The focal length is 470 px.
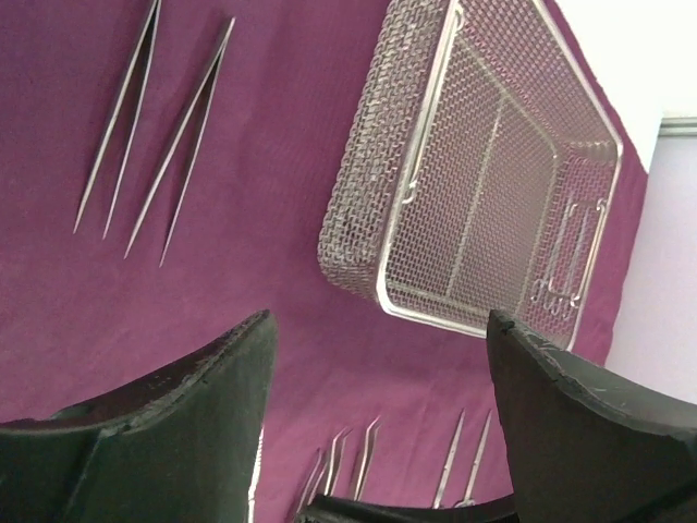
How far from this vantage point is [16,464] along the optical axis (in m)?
0.05

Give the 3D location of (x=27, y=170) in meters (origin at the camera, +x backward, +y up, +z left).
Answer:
(-0.204, 0.038, 0.132)

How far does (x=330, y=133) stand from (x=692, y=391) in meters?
0.79

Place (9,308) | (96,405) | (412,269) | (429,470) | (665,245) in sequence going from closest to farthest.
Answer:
1. (96,405)
2. (9,308)
3. (412,269)
4. (429,470)
5. (665,245)

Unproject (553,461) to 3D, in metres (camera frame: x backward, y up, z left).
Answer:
(-0.087, -0.039, -0.040)

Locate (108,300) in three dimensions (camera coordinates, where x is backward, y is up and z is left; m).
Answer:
(-0.234, -0.019, 0.115)

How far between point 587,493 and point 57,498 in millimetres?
75

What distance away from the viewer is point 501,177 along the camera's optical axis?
1.512 feet

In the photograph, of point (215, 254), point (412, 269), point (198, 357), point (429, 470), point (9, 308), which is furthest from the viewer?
point (429, 470)

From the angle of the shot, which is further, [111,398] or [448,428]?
[448,428]

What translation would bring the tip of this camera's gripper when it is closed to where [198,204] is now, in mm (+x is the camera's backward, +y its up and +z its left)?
(-107, 49, 90)

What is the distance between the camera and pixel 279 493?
1.084 ft

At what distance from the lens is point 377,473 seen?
1.321 feet

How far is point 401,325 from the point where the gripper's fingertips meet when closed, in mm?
248

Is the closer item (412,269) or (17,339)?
(17,339)

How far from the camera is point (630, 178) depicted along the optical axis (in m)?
0.75

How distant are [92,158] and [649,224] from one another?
0.94 m

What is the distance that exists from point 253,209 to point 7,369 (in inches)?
5.39

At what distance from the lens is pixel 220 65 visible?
251mm

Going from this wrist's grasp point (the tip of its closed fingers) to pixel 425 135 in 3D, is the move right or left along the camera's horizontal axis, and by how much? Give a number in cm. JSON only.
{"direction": "right", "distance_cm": 3.5}

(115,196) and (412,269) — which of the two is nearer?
(115,196)

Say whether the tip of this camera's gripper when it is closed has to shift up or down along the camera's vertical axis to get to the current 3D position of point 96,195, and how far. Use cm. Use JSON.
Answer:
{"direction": "up", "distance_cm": 4.8}

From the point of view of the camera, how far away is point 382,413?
39.5 centimetres

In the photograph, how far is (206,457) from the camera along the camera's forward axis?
9.2 cm

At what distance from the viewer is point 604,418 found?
0.07 meters

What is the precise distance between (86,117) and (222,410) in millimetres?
172

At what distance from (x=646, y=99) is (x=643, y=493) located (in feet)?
2.89
